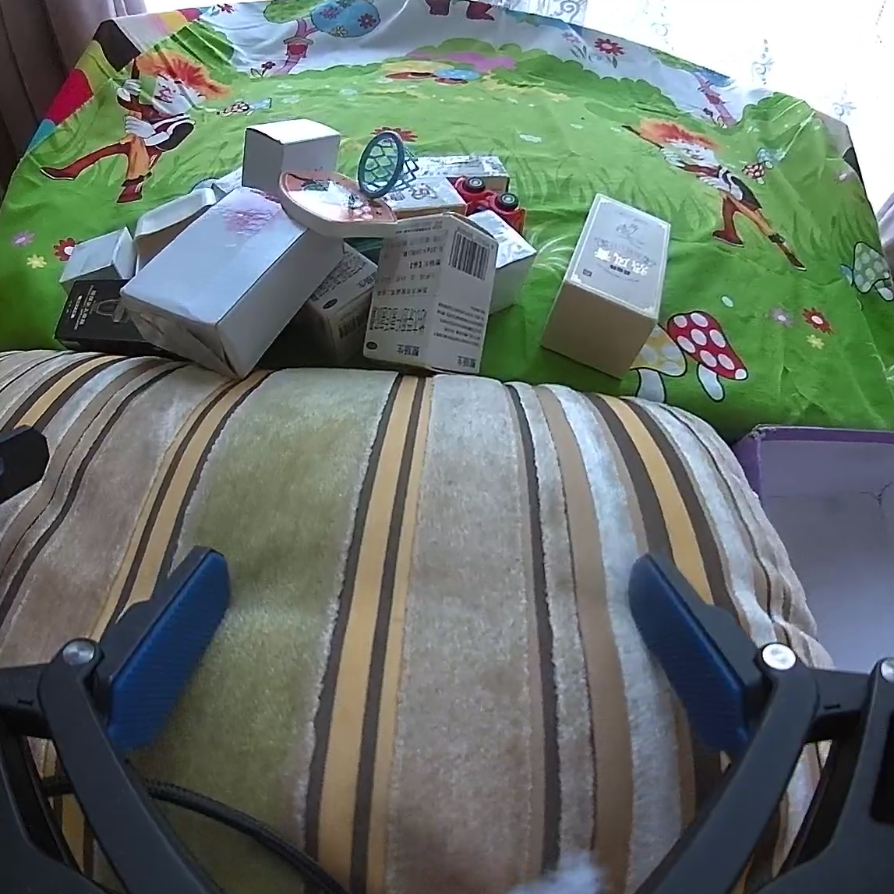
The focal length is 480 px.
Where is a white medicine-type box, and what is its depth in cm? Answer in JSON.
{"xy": [434, 270], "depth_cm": 20.4}
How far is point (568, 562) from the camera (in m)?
0.11
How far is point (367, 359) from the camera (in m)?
0.23
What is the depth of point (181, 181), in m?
0.33
